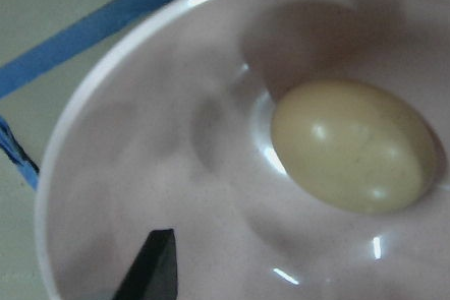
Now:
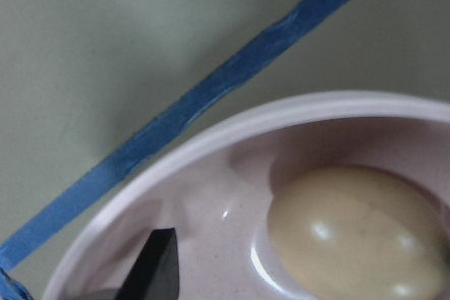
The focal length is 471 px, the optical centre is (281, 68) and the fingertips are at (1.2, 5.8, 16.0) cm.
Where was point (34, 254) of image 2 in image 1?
[19, 90]
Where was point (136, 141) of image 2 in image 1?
out of view
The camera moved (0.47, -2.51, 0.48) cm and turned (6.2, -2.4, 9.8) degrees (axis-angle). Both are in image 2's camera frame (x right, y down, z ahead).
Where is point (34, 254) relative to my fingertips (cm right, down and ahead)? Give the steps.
Same point in image 1: (19, 90)
Lens distortion: small
Without the rotation = (19, 90) rotated by (-6.2, 2.4, -9.8) degrees = (52, 183)
Shift in y = 183 - 254 = -71 px
Pixels from centre = 183 - 68 = 115 px
Depth = (focal length * move down - pixels from centre * move ahead) / shift = (471 * (-2.51) - 115 * 0.48) / (-71) = (-1182.21 - 55.2) / (-71) = -1237.41 / (-71) = 17.4 cm
Right of the camera = (x - centre x) * depth / focal length = (34 - 281) * 17.4 / 471 = -9.1 cm
Down from the camera = (y - centre y) * depth / focal length = (254 - 68) * 17.4 / 471 = 6.9 cm
Offset = (right, down, depth) - fingertips = (-9.1, 6.9, 17.4) - (1.2, 5.8, 16.0) = (-10.3, 1.1, 1.4) cm
Between the fingers? no
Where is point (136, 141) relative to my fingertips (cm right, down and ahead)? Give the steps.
Same point in image 1: out of view, so can't triangulate
Depth by eye: about 16.5 cm
Right of the camera = (x - centre x) * depth / focal length = (136 - 281) * 16.5 / 471 = -5.1 cm
Down from the camera = (y - centre y) * depth / focal length = (141 - 68) * 16.5 / 471 = 2.6 cm
Offset = (right, down, depth) - fingertips = (-5.1, 2.6, 16.5) - (1.2, 5.8, 16.0) = (-6.3, -3.2, 0.5) cm
Between the fingers? no
